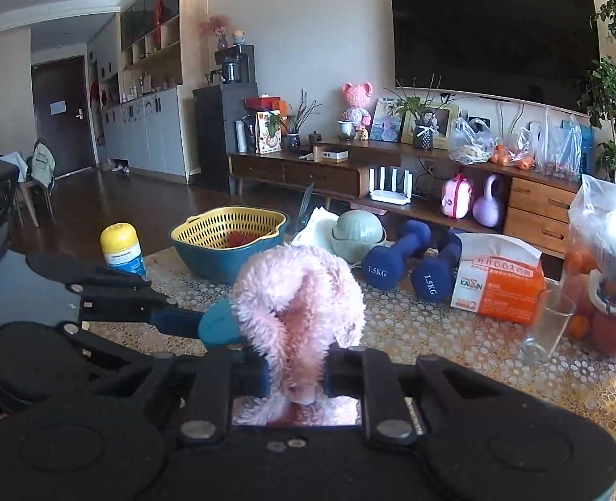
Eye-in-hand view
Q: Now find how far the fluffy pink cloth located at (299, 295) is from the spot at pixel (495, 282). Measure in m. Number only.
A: 0.37
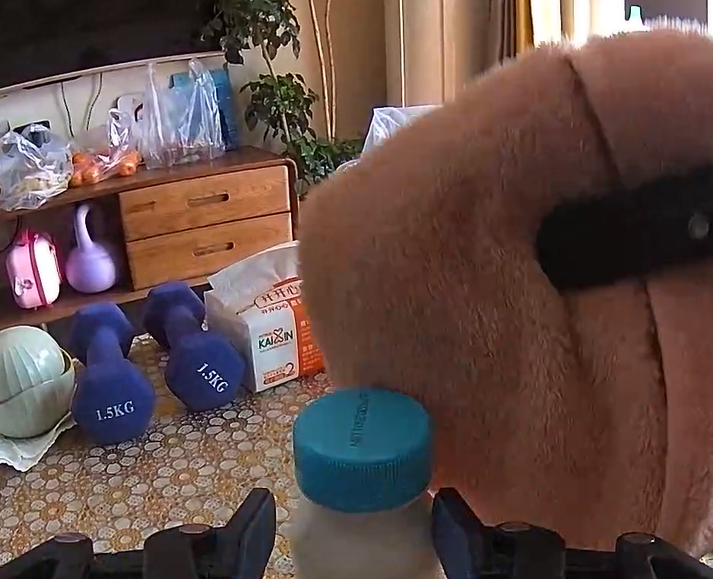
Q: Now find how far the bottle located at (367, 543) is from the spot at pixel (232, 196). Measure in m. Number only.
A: 1.56
